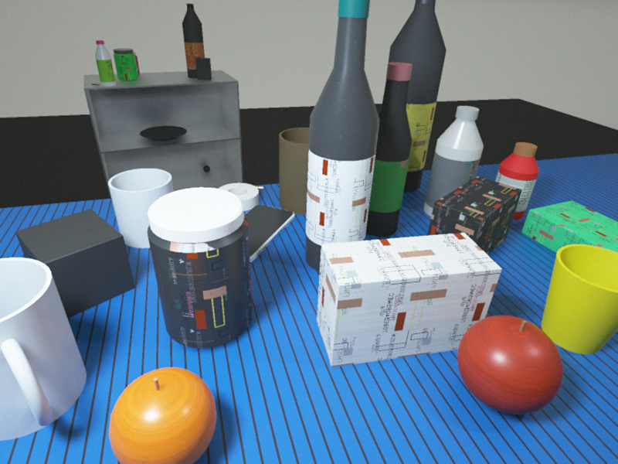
Determine the distance from the mug at <137, 201> to the bottle at <455, 157>. Answer: 44.1 centimeters.
Nearer to camera: the spot at <350, 39>, or the bottle at <455, 157>? Answer: The spot at <350, 39>.
Distance to the mug at <137, 201> exceeds distance to the spot at <334, 277> by how much? Answer: 16.3 centimeters.
Distance between the spot at <577, 267> and the box at <477, 212> please Answer: 11.9 centimeters.
Based on this photo, what's the distance between the spot at <334, 277> and the spot at <26, 276>? Answer: 25.5 centimeters.
Compute the norm of the vector from the spot at <456, 345> to the spot at <597, 334>. Answer: 13.1 centimeters.
how far away is the box at <477, 212> from the camera in this shot Answer: 49.3 centimeters.
Quick one: depth of the spot at <26, 276>? Answer: 33.3 centimeters.
